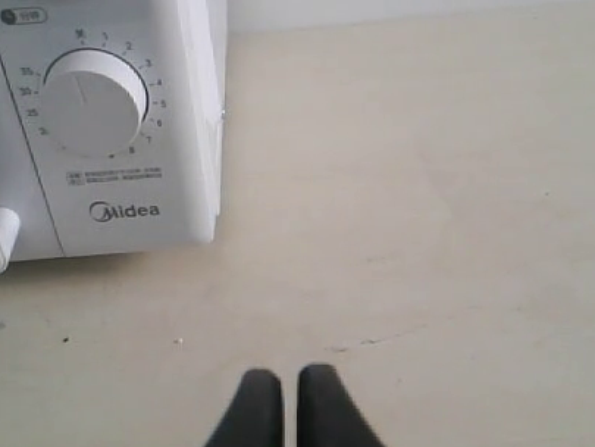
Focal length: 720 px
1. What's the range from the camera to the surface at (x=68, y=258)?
I'd say 423 millimeters.
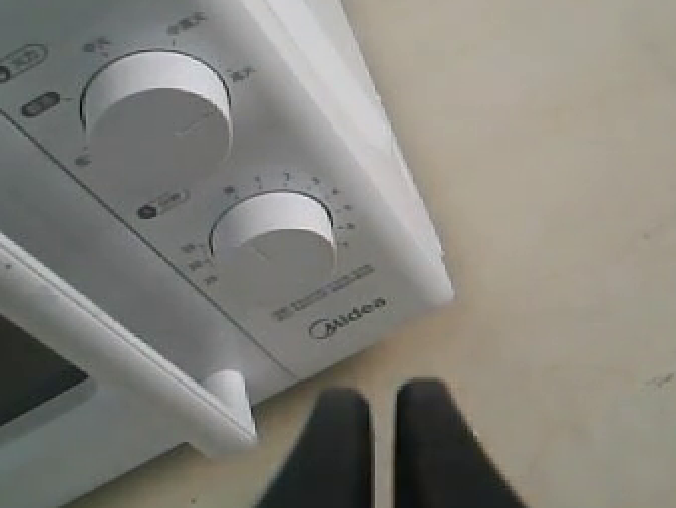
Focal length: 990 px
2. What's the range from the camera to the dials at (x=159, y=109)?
I'd say 296 millimeters.
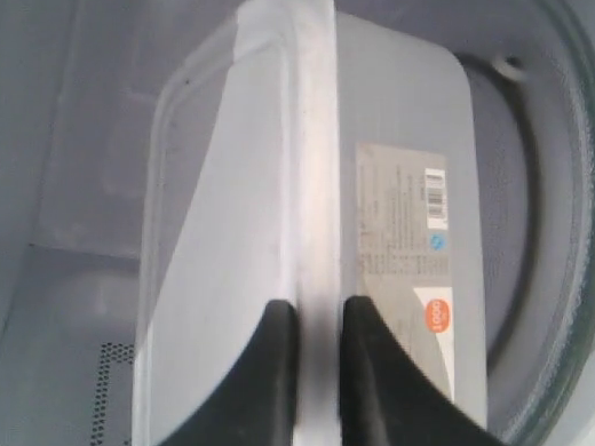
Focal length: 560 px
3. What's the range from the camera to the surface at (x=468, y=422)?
I'd say 74 millimeters.
